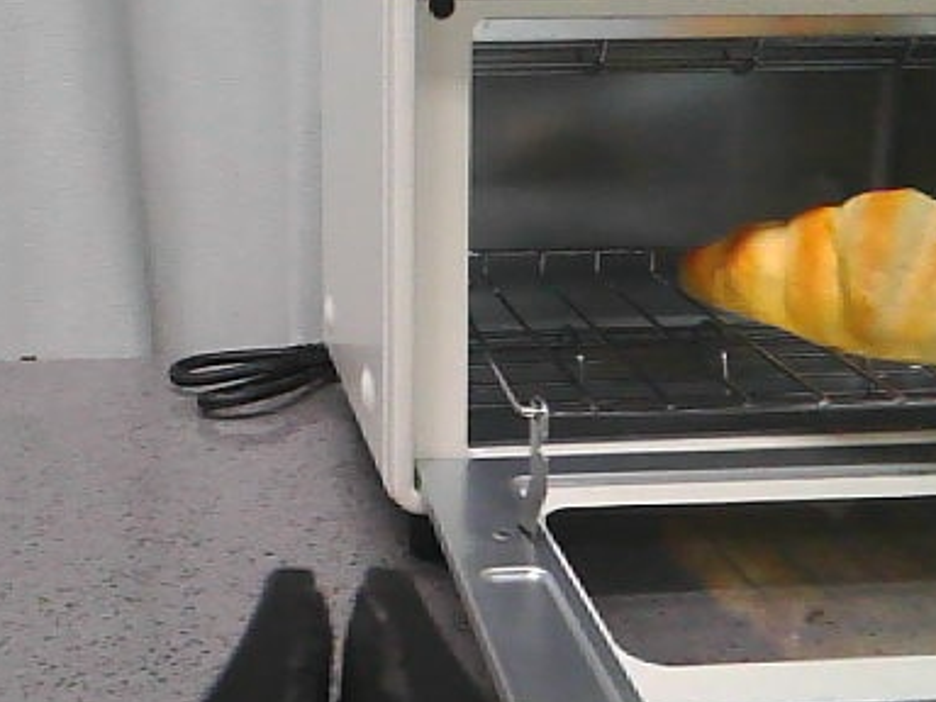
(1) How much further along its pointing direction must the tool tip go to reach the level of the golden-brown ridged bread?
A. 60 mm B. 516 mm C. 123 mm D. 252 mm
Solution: D
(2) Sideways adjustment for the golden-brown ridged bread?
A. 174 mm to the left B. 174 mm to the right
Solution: B
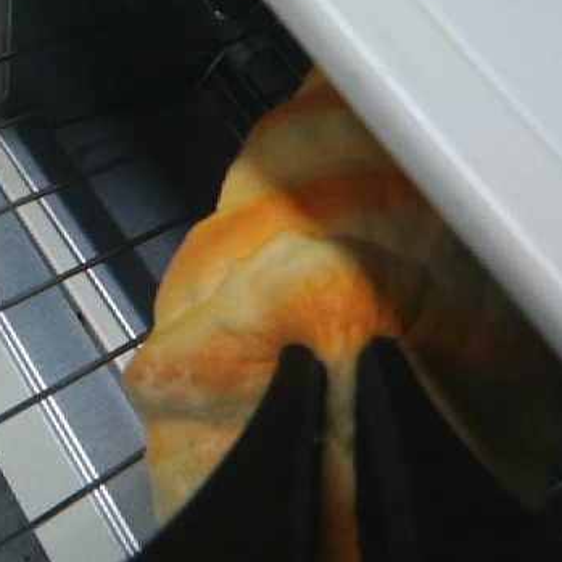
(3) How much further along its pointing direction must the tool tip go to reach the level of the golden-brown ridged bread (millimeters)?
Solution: 10 mm
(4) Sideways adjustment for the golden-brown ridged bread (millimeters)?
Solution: 4 mm to the left
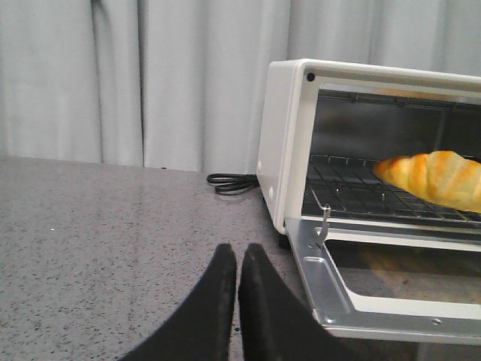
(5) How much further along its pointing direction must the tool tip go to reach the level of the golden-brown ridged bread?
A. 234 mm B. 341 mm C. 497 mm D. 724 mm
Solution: A
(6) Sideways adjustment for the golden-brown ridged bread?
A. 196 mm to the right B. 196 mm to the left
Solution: A
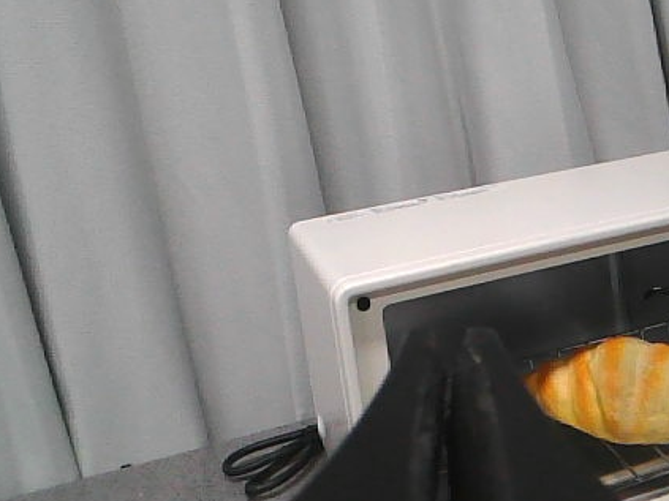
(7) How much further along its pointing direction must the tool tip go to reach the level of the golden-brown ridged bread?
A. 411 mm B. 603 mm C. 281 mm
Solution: C
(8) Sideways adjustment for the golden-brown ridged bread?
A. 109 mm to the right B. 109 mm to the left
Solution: A
